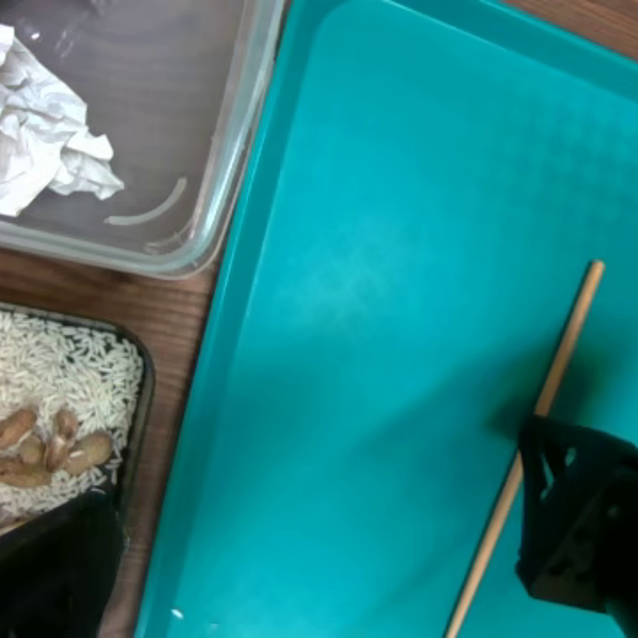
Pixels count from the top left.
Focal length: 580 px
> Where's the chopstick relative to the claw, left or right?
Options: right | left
right
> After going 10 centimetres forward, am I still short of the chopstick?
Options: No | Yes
Yes
